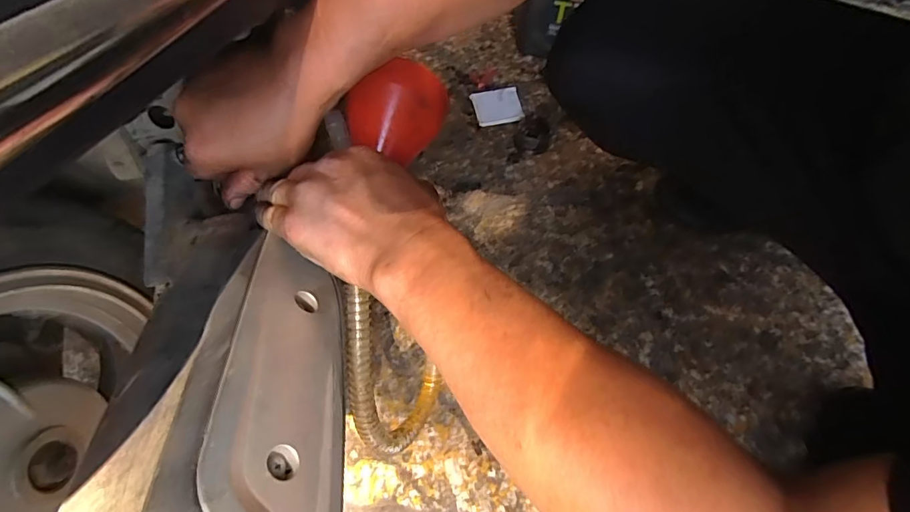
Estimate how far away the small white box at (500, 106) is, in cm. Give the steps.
Edges: (474, 111), (521, 102)
Real size ≈ 7.8 cm
Apparent size = √((521 - 474)² + (111 - 102)²) = 48 px
Focal length ≈ 490 px
Depth = focal length · real size / apparent size = 490 · 7.8 / 48 = 79.6 cm
